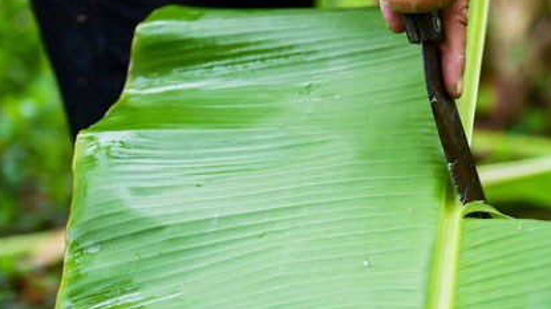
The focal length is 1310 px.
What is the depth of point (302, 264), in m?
0.845
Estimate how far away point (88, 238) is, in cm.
86.3
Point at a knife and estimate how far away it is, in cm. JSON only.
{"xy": [445, 106], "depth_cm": 87.6}
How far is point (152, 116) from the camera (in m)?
0.942
